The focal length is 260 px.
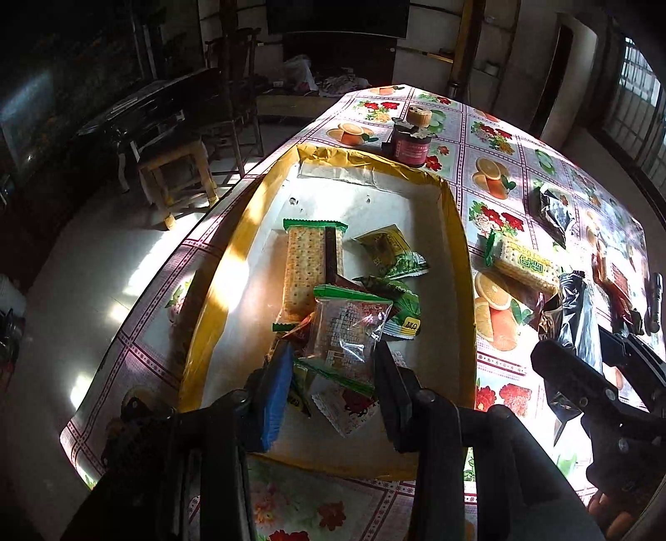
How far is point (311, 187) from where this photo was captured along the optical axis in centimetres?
28.8

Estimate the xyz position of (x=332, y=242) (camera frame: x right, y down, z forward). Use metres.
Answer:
(0.000, -0.033, 0.223)

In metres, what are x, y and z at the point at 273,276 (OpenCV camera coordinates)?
(-0.052, -0.003, 0.222)

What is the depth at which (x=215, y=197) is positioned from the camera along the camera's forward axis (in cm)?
134.1

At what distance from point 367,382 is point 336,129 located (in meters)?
0.413

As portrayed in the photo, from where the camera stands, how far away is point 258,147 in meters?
1.648

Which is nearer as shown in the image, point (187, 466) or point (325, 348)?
point (187, 466)

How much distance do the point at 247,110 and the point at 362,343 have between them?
1657 mm

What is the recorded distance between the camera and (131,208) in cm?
142.0

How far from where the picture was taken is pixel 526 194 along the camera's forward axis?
1.040 feet

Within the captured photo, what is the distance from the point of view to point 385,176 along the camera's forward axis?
285mm

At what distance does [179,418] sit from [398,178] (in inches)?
11.97

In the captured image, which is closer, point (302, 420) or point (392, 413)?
point (392, 413)

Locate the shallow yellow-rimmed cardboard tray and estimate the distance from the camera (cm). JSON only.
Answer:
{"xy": [456, 233], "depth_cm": 22.7}

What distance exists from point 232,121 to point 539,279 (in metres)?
1.495

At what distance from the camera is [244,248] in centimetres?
20.4

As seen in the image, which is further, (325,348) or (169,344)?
(169,344)

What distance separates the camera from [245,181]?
298 mm
